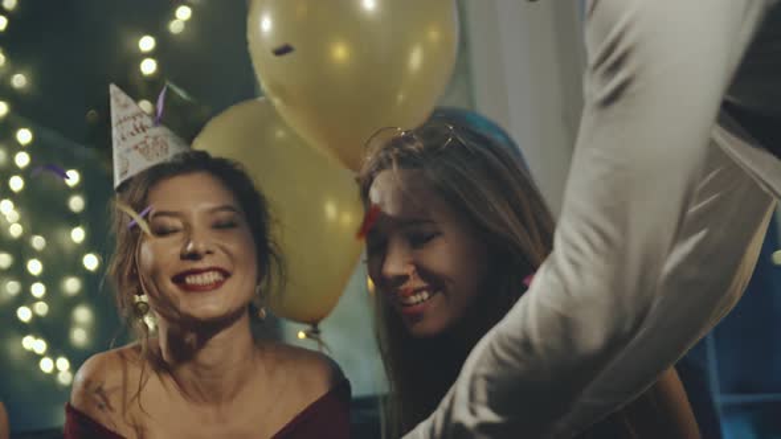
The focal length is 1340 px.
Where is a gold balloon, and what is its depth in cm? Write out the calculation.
Pixel: (294, 205)
Opposite edges: (246, 102), (336, 300)
Size in the image = √((336 − 246)² + (300 − 102)²) = 217 px
Actual size ≈ 29.0 cm
Depth = focal length × actual size / size in the image = 1340 × 29.0 / 217 = 179.1 cm
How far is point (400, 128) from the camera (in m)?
1.702
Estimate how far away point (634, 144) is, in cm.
128.8
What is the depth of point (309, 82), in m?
1.689
